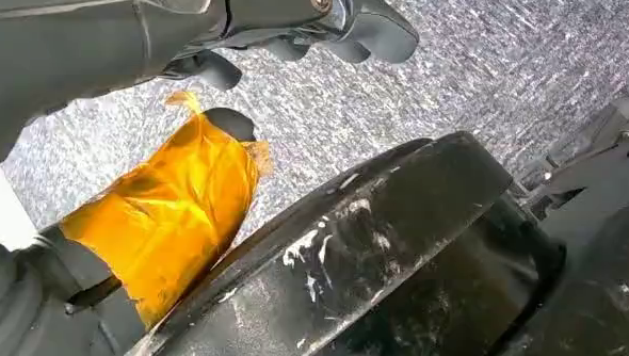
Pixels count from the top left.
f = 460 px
[request] Please compare the spot at pixel (602,249) and the spot at pixel (484,107) and say which is nearer to the camera.
[reply] the spot at pixel (602,249)
[request] Range to the spot at pixel (608,30)?
[reply] 725 mm
[request] The spot at pixel (612,261) — depth?
[reply] 103 mm
[request] How far off is the spot at pixel (368,308) from whoever took this picture?
[reply] 87 mm
[request] Looking at this photo, what's the depth of the spot at pixel (347,73)?
[reply] 981 mm
[request] camera to the spot at pixel (472,185) distance pls
[reply] 108 mm
[request] Tell me the distance between the spot at pixel (368,308) and the spot at pixel (608,30).
[reply] 823 mm
